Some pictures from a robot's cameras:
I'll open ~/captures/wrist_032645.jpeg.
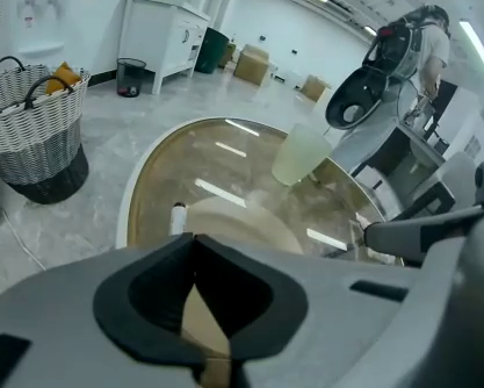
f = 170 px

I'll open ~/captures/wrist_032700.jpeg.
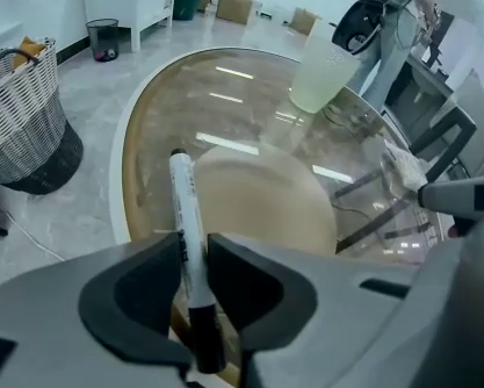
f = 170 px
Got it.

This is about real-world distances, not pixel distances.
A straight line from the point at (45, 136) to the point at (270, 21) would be 562.1 centimeters long.
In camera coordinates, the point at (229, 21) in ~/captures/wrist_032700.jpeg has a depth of 214.4 centimeters.
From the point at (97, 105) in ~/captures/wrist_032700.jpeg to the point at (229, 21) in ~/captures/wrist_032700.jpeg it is 302.1 centimeters.
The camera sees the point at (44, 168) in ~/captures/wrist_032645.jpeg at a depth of 32.0 centimeters.
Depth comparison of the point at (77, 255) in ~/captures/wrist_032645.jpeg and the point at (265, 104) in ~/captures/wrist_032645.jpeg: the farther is the point at (265, 104) in ~/captures/wrist_032645.jpeg.
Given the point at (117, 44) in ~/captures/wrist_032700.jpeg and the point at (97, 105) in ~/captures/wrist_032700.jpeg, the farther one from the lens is the point at (117, 44) in ~/captures/wrist_032700.jpeg.
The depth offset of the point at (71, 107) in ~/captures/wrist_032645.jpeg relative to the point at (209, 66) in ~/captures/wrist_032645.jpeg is -189.3 centimeters.
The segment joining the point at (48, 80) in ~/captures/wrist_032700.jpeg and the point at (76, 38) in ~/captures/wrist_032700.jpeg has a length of 115.5 centimeters.
